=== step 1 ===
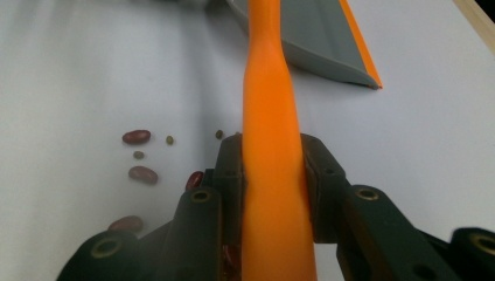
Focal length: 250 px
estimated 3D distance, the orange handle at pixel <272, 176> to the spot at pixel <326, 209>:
1.9 cm
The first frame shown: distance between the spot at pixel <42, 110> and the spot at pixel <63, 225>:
7.7 cm
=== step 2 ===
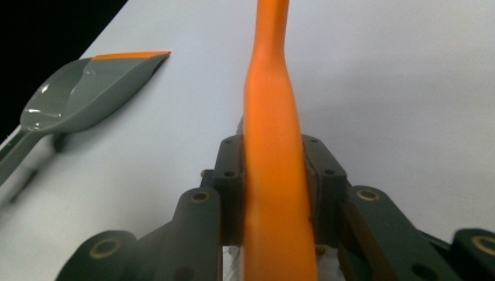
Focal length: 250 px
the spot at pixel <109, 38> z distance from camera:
42.8 cm
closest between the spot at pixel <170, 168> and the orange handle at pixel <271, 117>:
the orange handle at pixel <271, 117>
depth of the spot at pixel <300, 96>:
18.0 cm
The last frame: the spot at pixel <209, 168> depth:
18.1 cm
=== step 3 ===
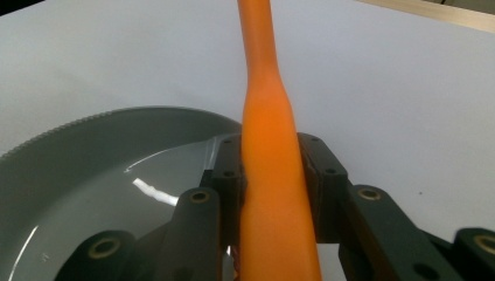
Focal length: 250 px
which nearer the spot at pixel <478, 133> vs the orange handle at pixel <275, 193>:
the orange handle at pixel <275, 193>
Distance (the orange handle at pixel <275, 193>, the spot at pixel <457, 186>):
14.0 cm
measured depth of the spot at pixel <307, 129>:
18.6 cm
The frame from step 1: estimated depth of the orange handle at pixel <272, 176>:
8.1 cm
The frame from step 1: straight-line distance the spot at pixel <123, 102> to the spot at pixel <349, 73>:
17.3 cm
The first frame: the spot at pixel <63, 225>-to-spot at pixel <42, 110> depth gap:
2.9 cm
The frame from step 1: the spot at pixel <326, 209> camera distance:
7.5 cm
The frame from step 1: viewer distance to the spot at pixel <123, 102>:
17.0 cm
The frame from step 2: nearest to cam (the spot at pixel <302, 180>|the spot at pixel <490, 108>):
the spot at pixel <302, 180>
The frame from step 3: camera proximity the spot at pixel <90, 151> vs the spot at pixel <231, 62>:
the spot at pixel <90, 151>
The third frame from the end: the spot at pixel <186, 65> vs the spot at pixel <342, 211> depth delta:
12.6 cm
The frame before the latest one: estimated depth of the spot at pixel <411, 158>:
12.7 cm
